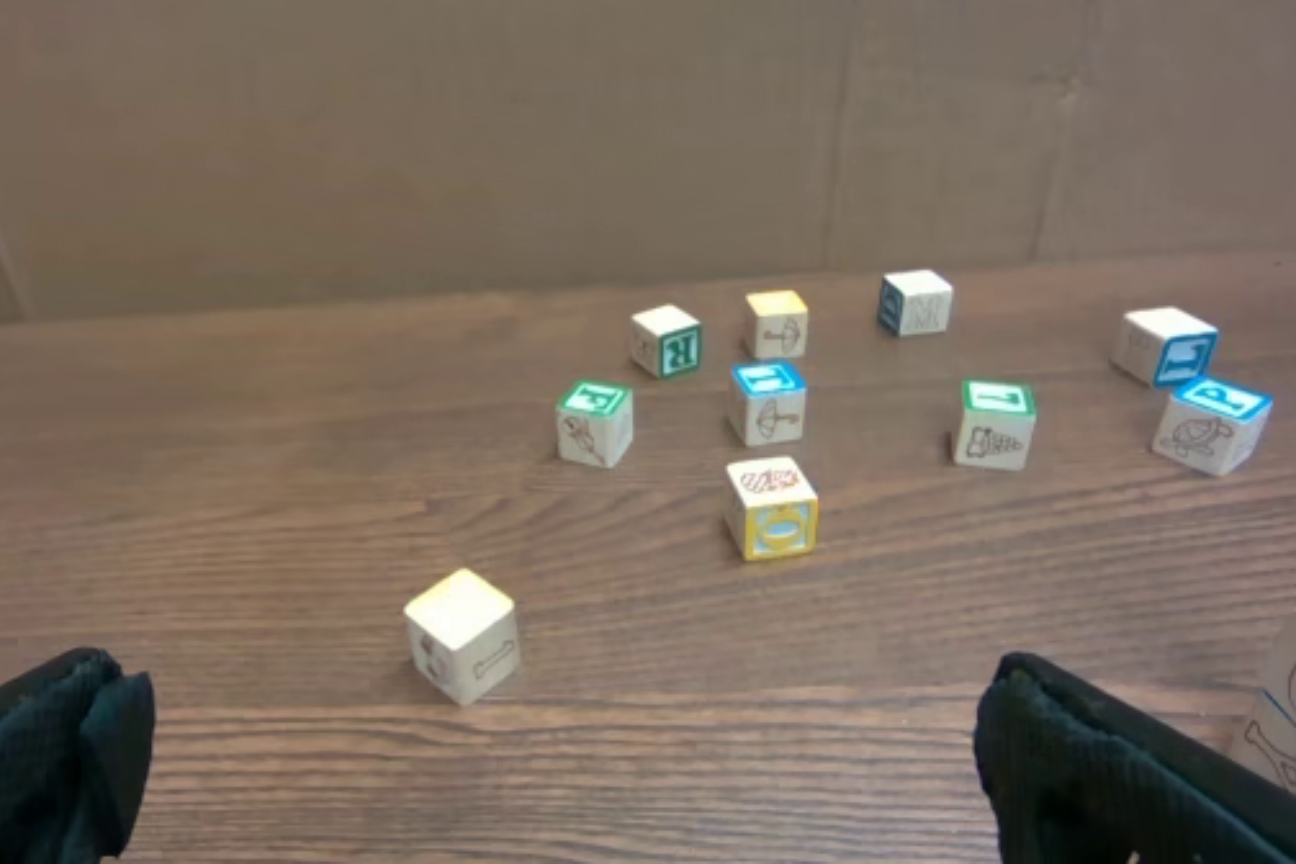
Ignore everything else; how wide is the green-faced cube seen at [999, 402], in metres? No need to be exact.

Around 0.03 metres across.

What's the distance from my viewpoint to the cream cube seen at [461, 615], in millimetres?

The cream cube seen at [461, 615] sits about 297 millimetres away.

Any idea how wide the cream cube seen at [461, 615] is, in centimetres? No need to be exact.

Just about 4 centimetres.

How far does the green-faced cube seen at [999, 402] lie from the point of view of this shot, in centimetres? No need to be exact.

It's roughly 39 centimetres from the lens.

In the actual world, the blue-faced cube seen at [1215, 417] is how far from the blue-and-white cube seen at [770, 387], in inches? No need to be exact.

Straight line: 8 inches.

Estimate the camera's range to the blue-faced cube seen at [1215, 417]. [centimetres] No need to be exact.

Estimated at 37 centimetres.

